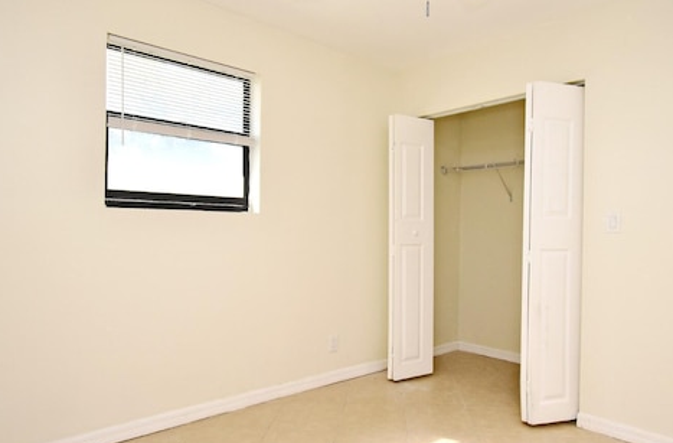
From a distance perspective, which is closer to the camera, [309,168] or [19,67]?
[19,67]

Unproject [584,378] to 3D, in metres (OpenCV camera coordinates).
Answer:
(1.50, 0.95, 2.66)

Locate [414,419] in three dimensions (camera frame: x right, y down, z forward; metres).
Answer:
(0.49, 1.23, 2.81)

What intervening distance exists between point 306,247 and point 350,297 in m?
0.59

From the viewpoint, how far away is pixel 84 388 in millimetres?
2537

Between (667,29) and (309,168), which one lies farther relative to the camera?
(309,168)

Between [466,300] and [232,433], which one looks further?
[466,300]

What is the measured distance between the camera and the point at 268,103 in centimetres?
329

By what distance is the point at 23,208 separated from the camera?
2.43 metres

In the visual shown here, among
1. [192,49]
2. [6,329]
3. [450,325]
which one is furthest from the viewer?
[450,325]

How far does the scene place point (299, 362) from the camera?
3370mm

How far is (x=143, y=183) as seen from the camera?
286cm

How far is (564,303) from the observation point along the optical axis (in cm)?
272

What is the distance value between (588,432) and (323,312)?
6.33ft

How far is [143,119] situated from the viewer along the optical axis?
112 inches

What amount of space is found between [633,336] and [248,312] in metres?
2.36

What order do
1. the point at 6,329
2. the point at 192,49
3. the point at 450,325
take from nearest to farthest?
the point at 6,329 → the point at 192,49 → the point at 450,325

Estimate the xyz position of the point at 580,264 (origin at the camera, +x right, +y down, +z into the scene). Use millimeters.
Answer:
(1507, 267, 2745)

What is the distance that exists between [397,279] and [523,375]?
1202mm

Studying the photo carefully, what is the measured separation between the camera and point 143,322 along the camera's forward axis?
2740mm

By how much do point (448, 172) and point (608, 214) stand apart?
1.98 metres

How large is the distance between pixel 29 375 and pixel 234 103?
6.31ft

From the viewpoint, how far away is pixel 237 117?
128 inches
